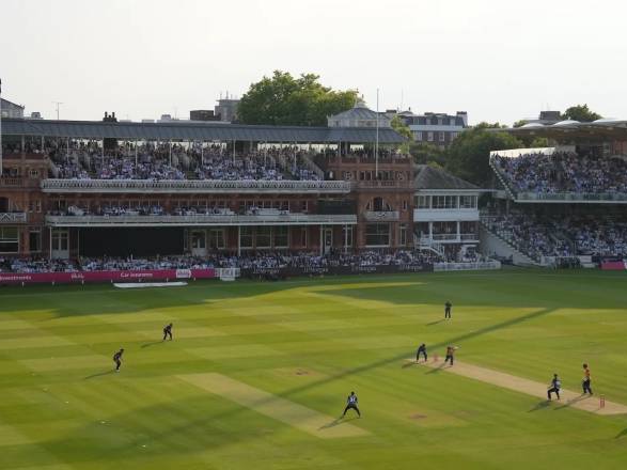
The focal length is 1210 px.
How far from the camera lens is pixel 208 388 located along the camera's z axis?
169 feet

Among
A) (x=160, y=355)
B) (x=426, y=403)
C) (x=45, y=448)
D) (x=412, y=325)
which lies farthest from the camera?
(x=412, y=325)

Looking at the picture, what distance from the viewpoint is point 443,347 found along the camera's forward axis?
6284cm

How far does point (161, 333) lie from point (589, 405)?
2598 cm

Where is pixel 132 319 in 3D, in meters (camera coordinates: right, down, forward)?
(-10.62, 5.00, 71.32)

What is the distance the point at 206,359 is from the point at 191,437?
16001mm

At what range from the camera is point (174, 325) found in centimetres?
6950

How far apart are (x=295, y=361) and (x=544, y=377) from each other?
11.9 metres

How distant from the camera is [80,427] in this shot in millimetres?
44035

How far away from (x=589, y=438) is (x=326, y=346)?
21.6 meters

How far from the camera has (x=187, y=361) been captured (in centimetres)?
5794

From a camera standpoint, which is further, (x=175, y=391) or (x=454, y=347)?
(x=454, y=347)

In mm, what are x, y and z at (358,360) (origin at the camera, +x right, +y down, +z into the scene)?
(2176, 6087, 58780)

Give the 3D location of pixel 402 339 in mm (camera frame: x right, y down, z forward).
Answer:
(4800, 5639, 65623)

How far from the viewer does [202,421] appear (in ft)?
148

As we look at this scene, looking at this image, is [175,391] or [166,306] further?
[166,306]

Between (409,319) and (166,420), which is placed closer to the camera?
(166,420)

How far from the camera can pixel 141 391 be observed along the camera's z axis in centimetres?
5060

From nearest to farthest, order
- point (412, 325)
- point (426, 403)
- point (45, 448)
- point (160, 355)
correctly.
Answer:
point (45, 448) < point (426, 403) < point (160, 355) < point (412, 325)

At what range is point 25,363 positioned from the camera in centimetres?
5672

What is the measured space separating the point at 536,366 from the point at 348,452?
747 inches

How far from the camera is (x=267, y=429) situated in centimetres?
4406

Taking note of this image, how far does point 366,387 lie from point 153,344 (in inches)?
594
